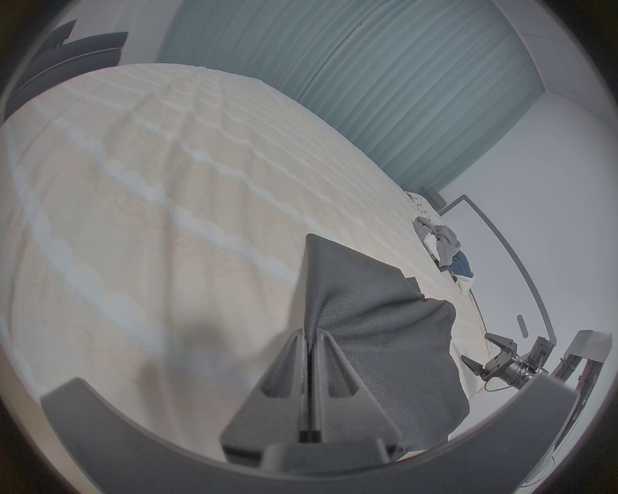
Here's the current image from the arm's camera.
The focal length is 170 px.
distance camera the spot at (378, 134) 124.1 centimeters
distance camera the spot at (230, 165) 15.8 centimeters
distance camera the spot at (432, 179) 145.5 centimeters
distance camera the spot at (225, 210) 12.4 centimeters
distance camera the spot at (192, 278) 8.4 centimeters
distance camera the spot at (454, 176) 137.0 centimeters
